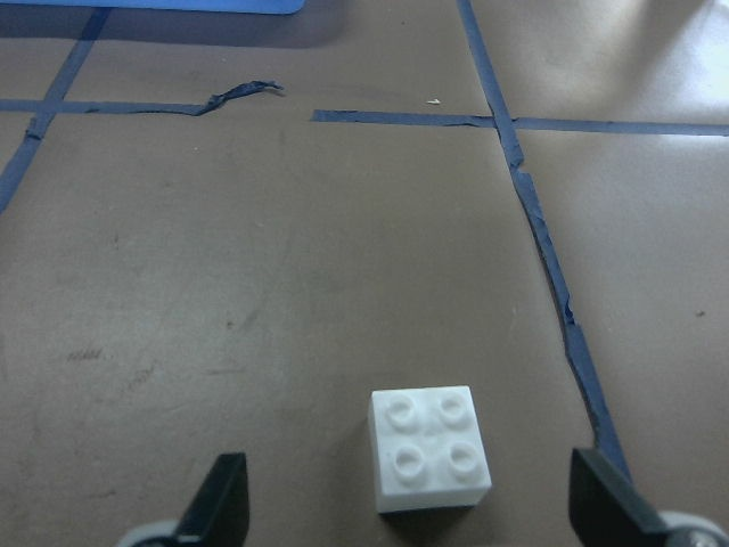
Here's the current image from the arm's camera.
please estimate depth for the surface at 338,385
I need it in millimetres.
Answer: 188 millimetres
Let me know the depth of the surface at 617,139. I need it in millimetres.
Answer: 292 millimetres
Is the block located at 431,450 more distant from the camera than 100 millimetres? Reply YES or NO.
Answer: YES
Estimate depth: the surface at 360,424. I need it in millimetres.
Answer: 180 millimetres
